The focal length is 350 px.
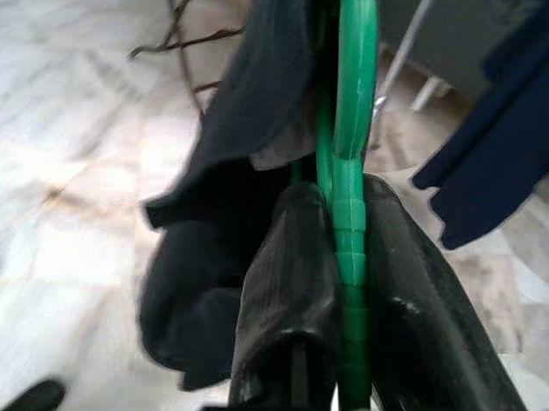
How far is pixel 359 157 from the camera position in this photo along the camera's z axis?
0.242ft

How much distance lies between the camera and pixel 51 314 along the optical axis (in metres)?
0.782

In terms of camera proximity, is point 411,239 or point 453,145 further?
point 453,145

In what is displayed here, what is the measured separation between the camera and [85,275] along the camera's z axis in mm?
846

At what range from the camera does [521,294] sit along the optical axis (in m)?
1.053

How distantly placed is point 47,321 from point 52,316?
13 mm

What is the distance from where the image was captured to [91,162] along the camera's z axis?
1.062m

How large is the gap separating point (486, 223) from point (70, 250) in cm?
103.1

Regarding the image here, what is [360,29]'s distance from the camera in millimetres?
62

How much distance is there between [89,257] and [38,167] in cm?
35.3

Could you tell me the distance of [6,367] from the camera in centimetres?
70.8

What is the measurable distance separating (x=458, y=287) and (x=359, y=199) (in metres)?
0.024

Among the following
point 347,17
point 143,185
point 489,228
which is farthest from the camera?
point 143,185

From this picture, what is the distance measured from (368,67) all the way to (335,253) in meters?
0.035

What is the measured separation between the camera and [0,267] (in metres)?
0.822

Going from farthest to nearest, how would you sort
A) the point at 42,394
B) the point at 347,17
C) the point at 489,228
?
1. the point at 489,228
2. the point at 42,394
3. the point at 347,17

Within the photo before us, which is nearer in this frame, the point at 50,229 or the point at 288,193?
the point at 288,193

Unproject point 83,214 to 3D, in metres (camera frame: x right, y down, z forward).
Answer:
(-0.516, 0.024, 0.946)

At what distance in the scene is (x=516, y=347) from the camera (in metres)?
0.939

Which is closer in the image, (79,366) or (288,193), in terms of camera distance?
(288,193)

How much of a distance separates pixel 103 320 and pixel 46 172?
49.3 cm

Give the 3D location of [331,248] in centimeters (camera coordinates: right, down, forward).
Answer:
(1.0, 0.8, 6.5)

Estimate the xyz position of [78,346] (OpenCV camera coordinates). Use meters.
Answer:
(-0.420, 0.302, 0.753)
